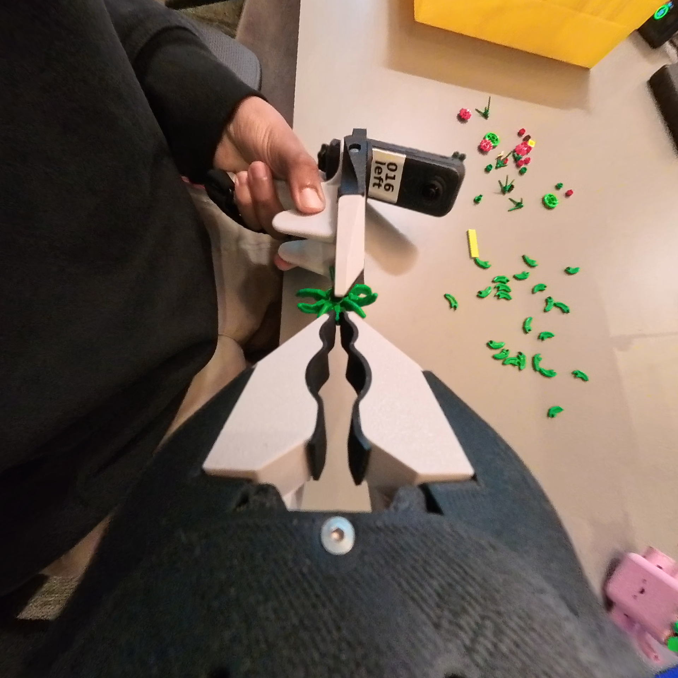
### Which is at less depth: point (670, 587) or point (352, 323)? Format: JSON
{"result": "point (352, 323)"}

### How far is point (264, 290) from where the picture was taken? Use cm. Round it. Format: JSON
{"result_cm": 32}

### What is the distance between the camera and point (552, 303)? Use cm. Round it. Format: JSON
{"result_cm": 31}

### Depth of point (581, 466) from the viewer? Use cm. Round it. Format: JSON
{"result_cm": 28}

